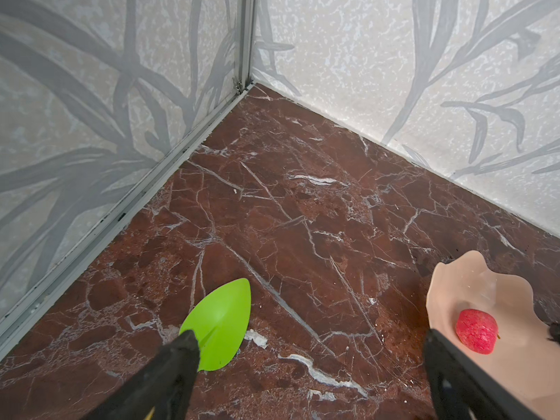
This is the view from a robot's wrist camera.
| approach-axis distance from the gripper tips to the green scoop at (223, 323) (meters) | 0.142 |
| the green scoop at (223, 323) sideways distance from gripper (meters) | 0.105 left |
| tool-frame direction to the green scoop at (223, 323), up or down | down |
